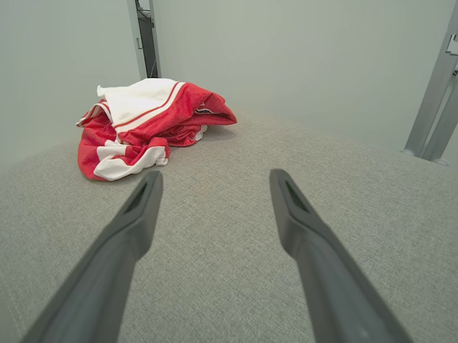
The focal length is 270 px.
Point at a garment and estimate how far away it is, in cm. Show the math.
Position in the image: (152, 115)
Opposite edges: (80, 141), (223, 98)
Size in the image = sqrt((223 - 80)**2 + (141 - 98)**2) = 149 px
Physical size ~ 22.7 cm
Depth = focal length * physical size / size in the image = 270 * 22.7 / 149 = 41.1 cm
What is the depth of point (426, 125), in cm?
59.4
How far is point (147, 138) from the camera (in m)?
0.380
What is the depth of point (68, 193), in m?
0.346
